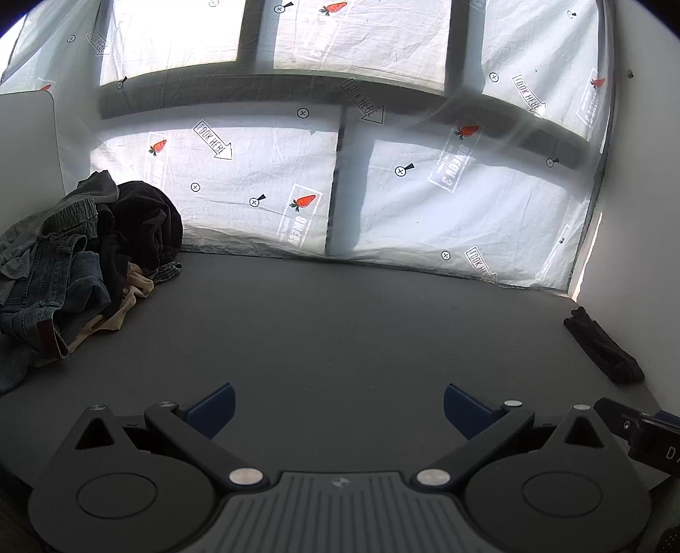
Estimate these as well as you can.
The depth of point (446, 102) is 64 centimeters.
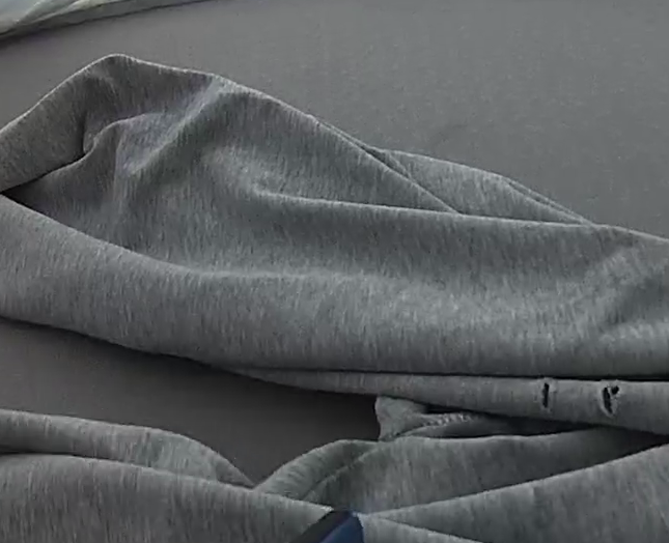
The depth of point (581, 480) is 18 centimeters.
